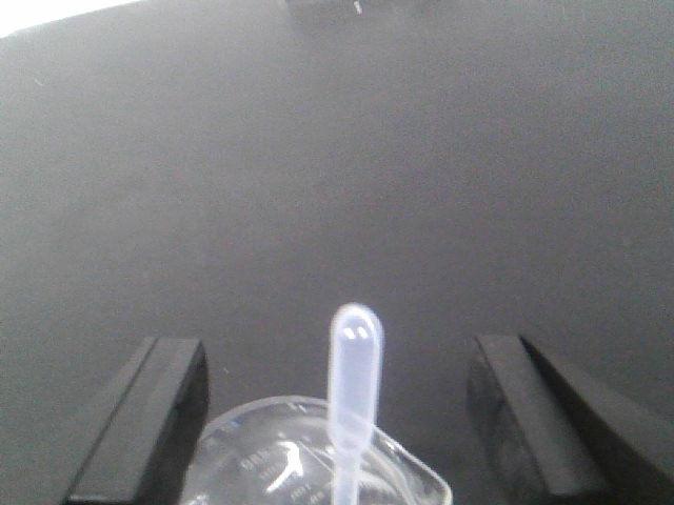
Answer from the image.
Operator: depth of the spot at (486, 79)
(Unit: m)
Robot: It's roughly 0.358 m from the lens.
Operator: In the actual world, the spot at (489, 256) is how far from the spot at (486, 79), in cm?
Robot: The distance is about 15.2 cm.
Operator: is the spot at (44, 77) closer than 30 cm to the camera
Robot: No
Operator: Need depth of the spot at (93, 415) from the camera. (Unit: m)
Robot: 0.084 m.
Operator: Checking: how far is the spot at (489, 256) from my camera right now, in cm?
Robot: Roughly 26.6 cm.
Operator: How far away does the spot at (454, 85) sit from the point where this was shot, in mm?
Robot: Close to 363 mm.
